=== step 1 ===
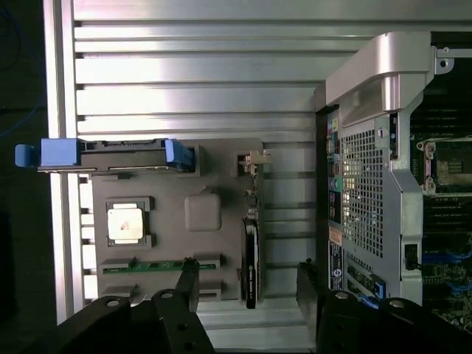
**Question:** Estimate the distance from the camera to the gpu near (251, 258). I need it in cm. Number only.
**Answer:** 30.2

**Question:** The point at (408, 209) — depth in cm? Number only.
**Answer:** 21.5

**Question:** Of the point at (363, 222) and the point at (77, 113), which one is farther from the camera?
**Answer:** point at (77, 113)

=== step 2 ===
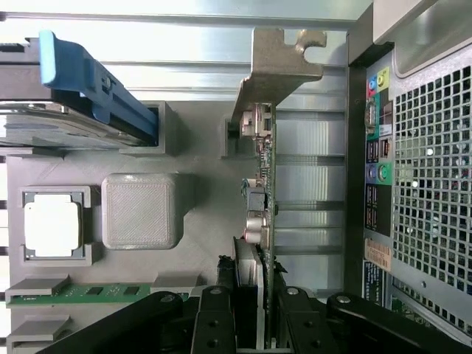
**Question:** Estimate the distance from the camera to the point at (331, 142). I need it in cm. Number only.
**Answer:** 25.6

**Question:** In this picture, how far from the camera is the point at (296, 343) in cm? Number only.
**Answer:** 7.6

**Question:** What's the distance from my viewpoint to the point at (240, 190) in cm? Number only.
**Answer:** 25.0

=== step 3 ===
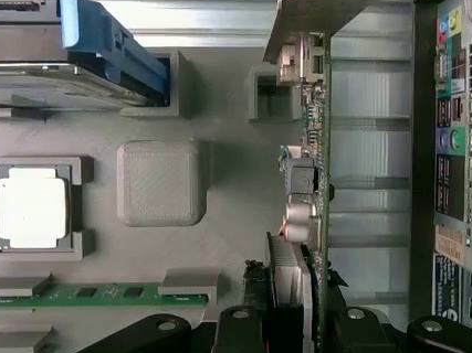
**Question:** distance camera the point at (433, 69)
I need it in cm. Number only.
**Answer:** 26.3

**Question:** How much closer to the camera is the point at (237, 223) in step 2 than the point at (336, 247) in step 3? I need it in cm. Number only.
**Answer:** 4.5

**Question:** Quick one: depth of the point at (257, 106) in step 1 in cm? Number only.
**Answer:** 37.8

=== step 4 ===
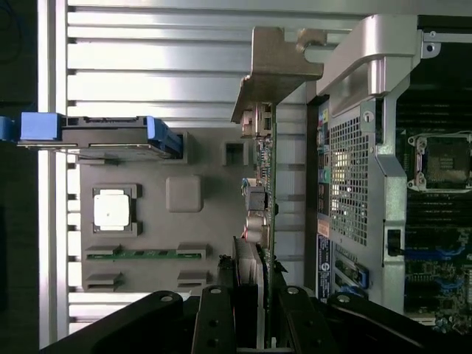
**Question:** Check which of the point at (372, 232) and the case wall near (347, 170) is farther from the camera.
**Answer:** case wall near (347, 170)

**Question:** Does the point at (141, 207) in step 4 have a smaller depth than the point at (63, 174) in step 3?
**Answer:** no

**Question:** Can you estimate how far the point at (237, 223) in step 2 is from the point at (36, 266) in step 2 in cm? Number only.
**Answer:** 17.2

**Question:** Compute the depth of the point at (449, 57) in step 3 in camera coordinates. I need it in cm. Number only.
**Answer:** 24.7

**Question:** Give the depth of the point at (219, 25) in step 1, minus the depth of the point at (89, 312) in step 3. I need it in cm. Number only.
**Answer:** 7.4

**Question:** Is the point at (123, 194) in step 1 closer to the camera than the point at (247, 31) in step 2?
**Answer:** no

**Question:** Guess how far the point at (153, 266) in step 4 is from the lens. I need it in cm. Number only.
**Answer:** 36.9

